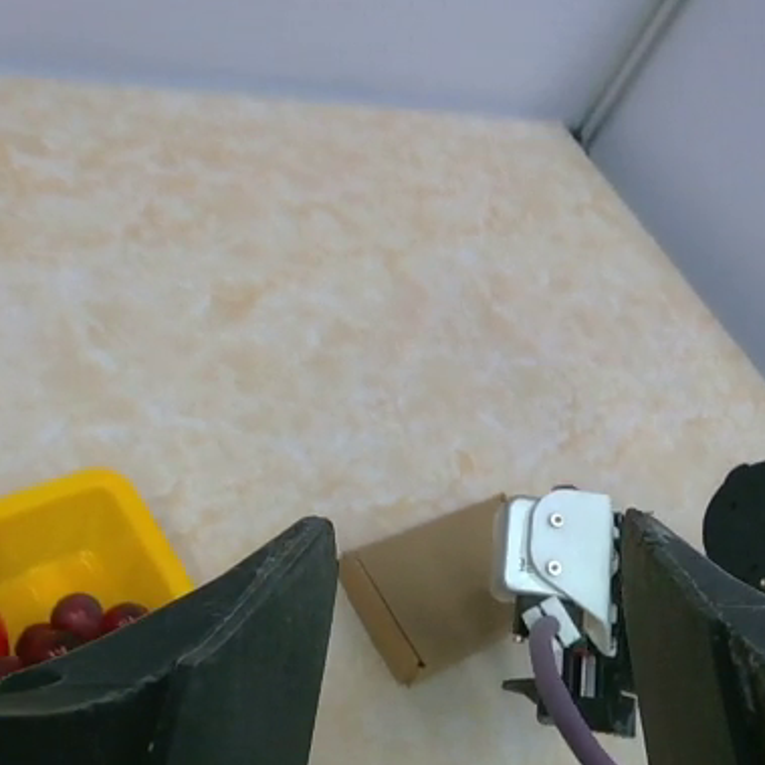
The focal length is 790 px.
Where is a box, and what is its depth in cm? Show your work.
Pixel: (416, 586)
Edge pixels: (417, 526), (467, 654)
Size in the image = √((467 - 417)² + (654 - 526)²) = 137 px
Physical size ≈ 8.7 cm
Distance from the camera = focal length × physical size / size in the image = 790 × 8.7 / 137 = 50.2 cm
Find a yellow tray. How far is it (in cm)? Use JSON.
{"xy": [81, 531], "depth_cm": 40.7}
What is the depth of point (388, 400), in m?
0.59
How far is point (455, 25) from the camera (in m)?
0.82
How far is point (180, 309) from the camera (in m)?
0.56
